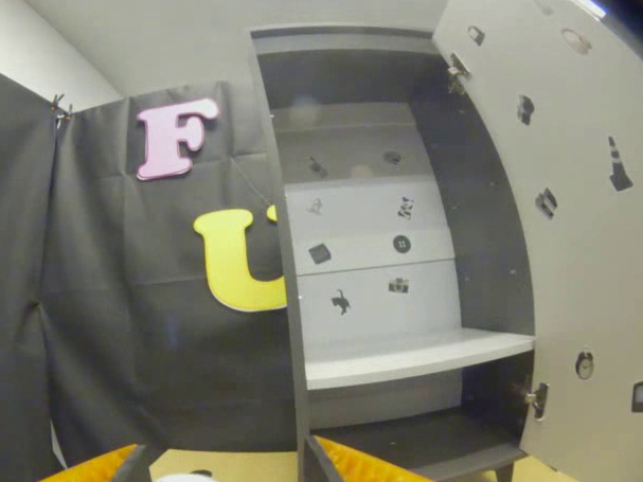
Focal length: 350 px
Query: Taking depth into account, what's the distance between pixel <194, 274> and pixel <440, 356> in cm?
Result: 66.6 cm
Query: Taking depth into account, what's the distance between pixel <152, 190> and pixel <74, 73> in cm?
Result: 186.9 cm
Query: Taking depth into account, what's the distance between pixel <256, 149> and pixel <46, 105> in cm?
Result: 93.9 cm
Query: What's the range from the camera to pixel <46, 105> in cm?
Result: 94.7 cm
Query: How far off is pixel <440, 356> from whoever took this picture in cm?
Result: 46.6 cm
